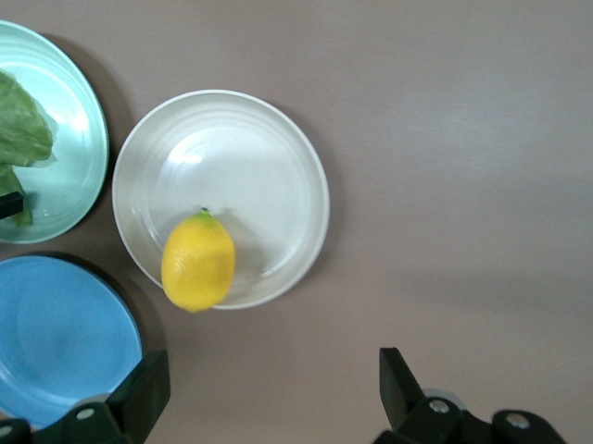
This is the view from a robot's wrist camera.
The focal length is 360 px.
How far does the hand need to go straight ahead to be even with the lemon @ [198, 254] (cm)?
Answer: 13.5cm
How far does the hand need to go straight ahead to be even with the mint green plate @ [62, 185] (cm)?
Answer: 19.8cm
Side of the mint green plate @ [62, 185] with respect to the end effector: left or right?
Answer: left
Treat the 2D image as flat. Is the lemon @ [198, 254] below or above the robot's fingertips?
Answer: above
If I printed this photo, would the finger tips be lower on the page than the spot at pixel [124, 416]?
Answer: no
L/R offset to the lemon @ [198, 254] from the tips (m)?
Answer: 0.070m to the left
